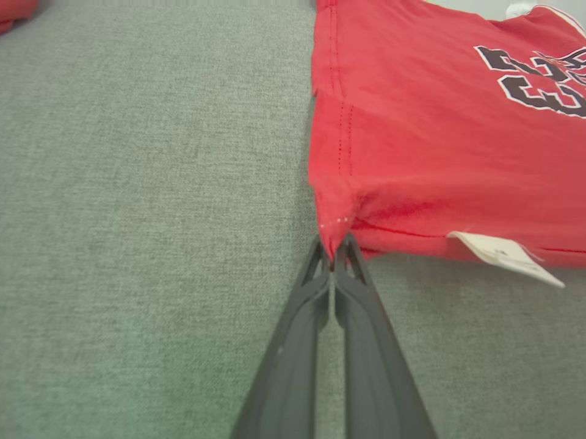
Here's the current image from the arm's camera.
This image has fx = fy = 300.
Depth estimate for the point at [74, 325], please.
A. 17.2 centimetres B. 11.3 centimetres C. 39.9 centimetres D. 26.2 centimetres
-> B. 11.3 centimetres
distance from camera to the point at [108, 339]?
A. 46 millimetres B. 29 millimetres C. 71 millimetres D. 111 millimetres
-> D. 111 millimetres
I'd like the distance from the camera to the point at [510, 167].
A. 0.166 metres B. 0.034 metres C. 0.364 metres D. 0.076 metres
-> A. 0.166 metres
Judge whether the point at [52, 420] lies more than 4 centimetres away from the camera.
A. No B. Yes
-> B. Yes
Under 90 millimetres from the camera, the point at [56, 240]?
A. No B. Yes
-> A. No
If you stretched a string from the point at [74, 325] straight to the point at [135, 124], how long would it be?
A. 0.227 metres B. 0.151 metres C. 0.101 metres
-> C. 0.101 metres
